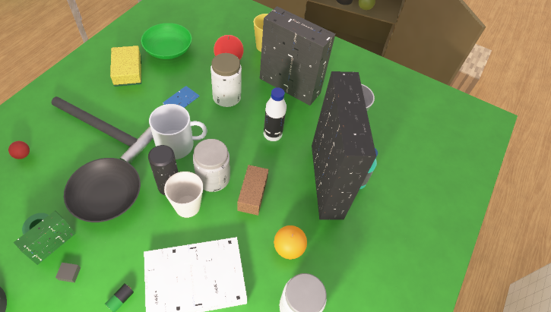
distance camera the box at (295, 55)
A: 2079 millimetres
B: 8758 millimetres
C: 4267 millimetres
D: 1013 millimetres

D

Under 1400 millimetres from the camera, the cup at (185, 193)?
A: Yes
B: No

A

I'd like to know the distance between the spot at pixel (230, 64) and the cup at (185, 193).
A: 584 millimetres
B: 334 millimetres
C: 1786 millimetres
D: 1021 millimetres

B

